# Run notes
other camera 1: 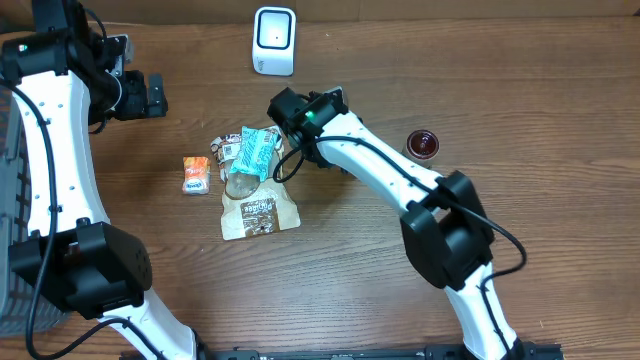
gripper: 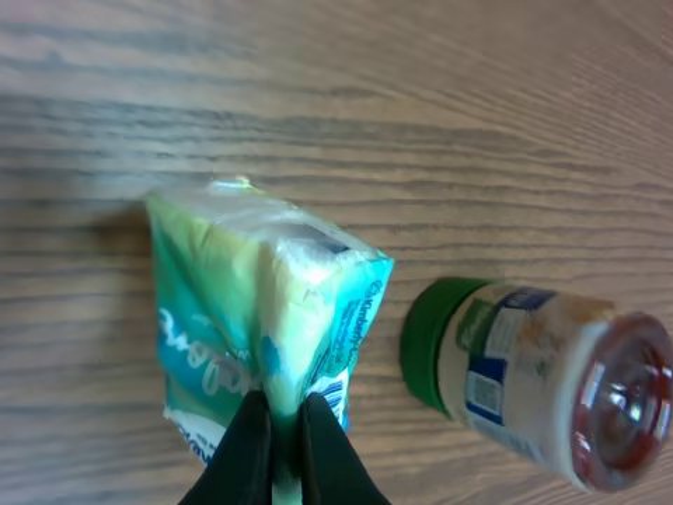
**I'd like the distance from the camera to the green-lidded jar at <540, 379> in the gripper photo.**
15.8 cm

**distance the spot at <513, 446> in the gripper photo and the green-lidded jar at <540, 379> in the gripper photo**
3.1 cm

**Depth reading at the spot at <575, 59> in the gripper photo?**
27.1 cm

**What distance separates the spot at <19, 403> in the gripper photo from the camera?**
13.0 cm

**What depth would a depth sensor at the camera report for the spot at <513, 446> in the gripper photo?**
17.0 cm

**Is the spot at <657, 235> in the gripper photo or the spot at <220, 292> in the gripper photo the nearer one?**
The spot at <220, 292> in the gripper photo

